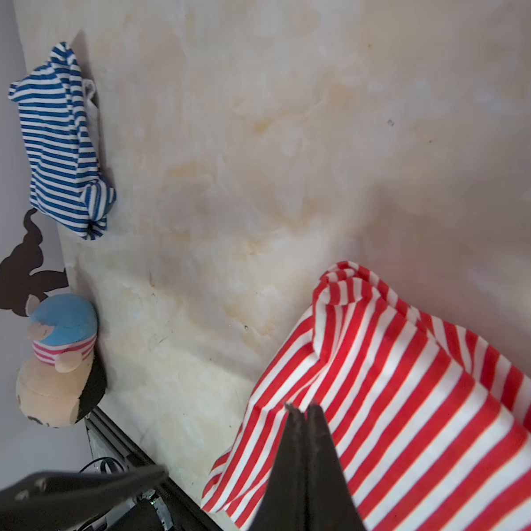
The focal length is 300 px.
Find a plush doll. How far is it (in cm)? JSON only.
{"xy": [62, 382], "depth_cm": 39.3}
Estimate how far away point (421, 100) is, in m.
0.130
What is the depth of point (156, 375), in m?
0.346
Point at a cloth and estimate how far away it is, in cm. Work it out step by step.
Pixel: (71, 194)
Edge pixels: (36, 69), (84, 238)
Apparent size = √((84 − 36)² + (238 − 69)²) = 176 px
Real size ≈ 19.9 cm
Distance from the camera = focal length × real size / apparent size = 300 × 19.9 / 176 = 33.9 cm
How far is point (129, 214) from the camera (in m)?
0.316
